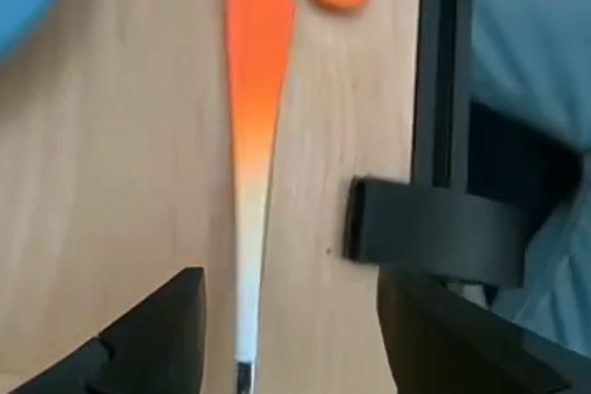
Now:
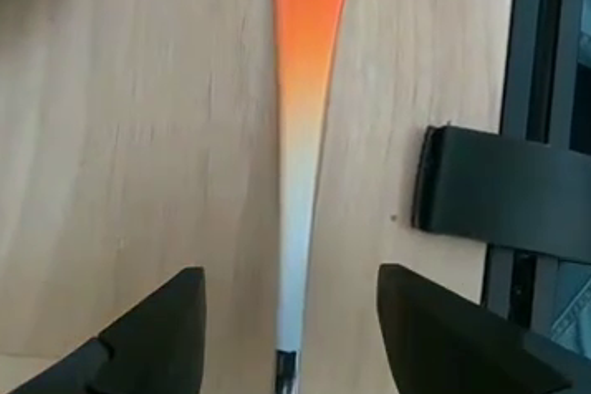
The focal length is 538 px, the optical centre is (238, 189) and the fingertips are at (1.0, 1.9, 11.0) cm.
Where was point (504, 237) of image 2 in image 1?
[420, 265]
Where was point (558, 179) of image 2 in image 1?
[461, 217]
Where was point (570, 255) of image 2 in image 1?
[475, 278]
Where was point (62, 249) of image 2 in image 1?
[58, 281]
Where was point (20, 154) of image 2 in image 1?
[23, 205]
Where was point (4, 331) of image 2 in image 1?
[11, 352]
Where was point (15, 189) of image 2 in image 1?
[19, 234]
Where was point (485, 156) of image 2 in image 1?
[401, 200]
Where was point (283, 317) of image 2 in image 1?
[241, 333]
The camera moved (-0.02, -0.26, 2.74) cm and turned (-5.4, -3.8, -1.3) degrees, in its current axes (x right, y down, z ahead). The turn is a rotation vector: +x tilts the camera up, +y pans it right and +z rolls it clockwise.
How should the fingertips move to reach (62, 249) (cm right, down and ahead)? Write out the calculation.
In image 1: (58, 281)
Lens distortion: small
With the camera's turn undone = (58, 281) rotated by (5.4, 3.8, 1.3) degrees = (97, 225)
Parallax in x = 97 − 62 = 35 px
Pixels from centre = 97 − 238 = -141 px
Depth = (focal length × move right − pixels from centre × move ahead) / parallax = (538 × (-0.02) − (-141) × 2.74) / 35 = (-10.76 − (-386.34)) / 35 = 375.58 / 35 = 10.7 cm
Right of the camera = (x − centre x) × depth / focal length = (62 − 238) × 10.7 / 538 = -3.5 cm
Down from the camera = (y − centre y) × depth / focal length = (249 − 189) × 10.7 / 538 = 1.2 cm
Offset = (right, down, depth) − fingertips = (-3.5, 1.2, 10.7) − (1.0, 1.9, 11.0) = (-4.5, -0.7, -0.3) cm
Between the fingers? maybe
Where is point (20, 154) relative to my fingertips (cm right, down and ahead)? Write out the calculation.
In image 1: (23, 205)
Lens distortion: small
With the camera's turn undone = (23, 205) rotated by (5.4, 3.8, 1.3) degrees = (63, 150)
Parallax in x = 63 − 20 = 43 px
Pixels from centre = 63 − 238 = -175 px
Depth = (focal length × move right − pixels from centre × move ahead) / parallax = (538 × (-0.02) − (-175) × 2.74) / 43 = (-10.76 − (-479.5)) / 43 = 468.74 / 43 = 10.9 cm
Right of the camera = (x − centre x) × depth / focal length = (20 − 238) × 10.9 / 538 = -4.4 cm
Down from the camera = (y − centre y) × depth / focal length = (154 − 189) × 10.9 / 538 = -0.7 cm
Offset = (right, down, depth) − fingertips = (-4.4, -0.7, 10.9) − (1.0, 1.9, 11.0) = (-5.4, -2.6, -0.1) cm
Between the fingers? no
